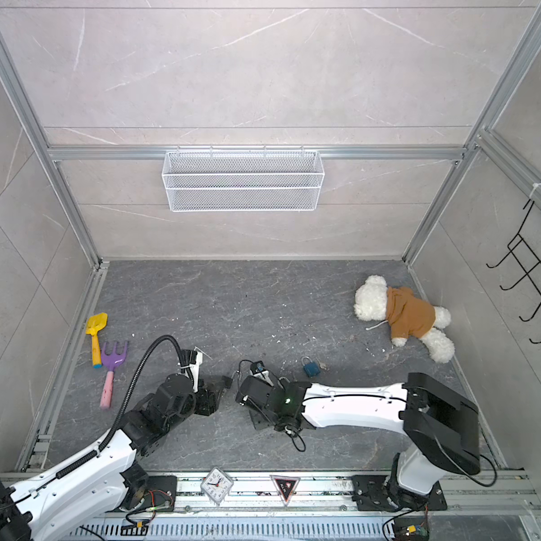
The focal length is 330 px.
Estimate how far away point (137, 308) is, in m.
1.095
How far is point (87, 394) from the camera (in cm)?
90.6
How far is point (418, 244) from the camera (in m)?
1.217
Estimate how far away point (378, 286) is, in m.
1.036
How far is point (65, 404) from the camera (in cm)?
89.2
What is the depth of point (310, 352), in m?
0.988
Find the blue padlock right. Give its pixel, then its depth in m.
(312, 369), 0.944 m
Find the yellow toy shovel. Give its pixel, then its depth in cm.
(97, 323), 103.3 cm
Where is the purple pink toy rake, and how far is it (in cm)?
(116, 359), 95.7 cm
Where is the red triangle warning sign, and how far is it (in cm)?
(285, 485), 75.3 cm
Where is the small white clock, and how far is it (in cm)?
(217, 485), 74.6 cm
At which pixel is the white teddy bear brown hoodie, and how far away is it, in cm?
(407, 315), 97.8 cm
